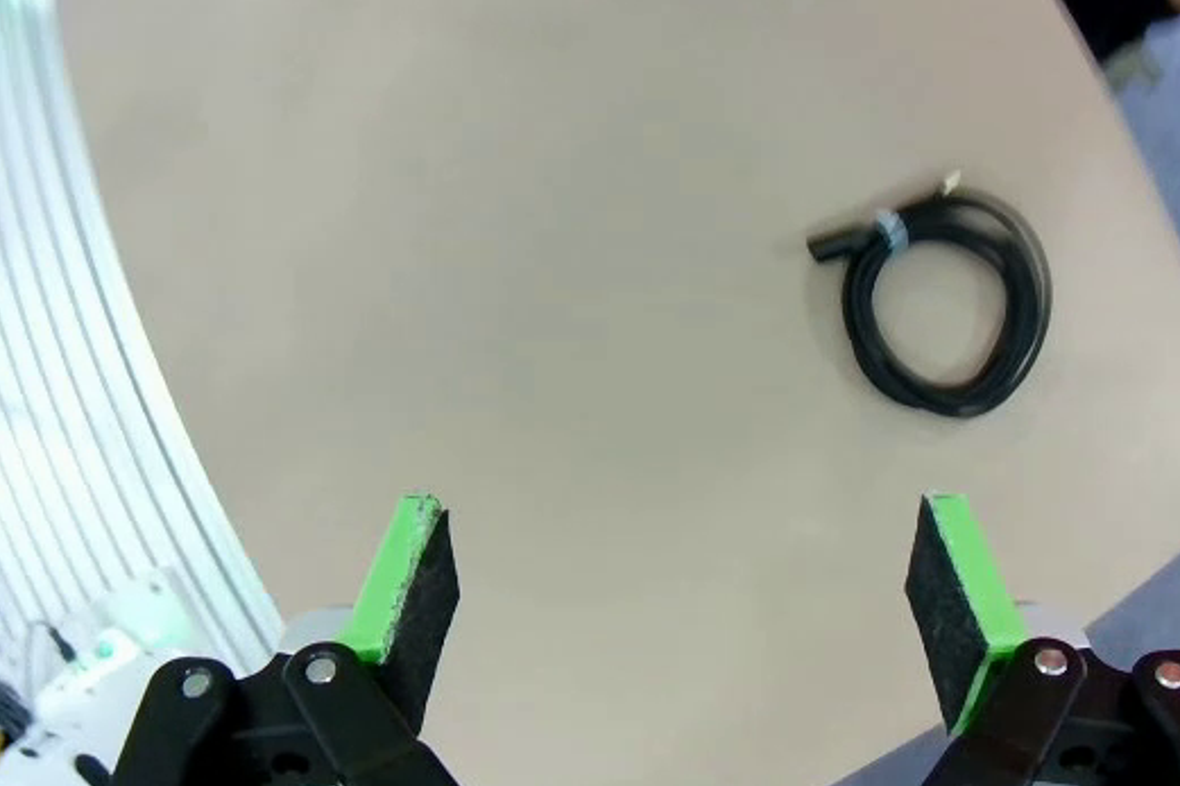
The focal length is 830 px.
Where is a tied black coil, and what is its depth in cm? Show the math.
Pixel: (972, 223)
Endpoints: (909, 204), (985, 410)
Size in the image = sqrt((985 - 909)^2 + (410 - 204)^2) = 220 px
Real size ≈ 12.3 cm
Depth = focal length * real size / size in the image = 830 * 12.3 / 220 = 46.4 cm
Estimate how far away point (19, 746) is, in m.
0.380
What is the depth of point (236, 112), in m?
0.438
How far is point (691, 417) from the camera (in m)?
0.444
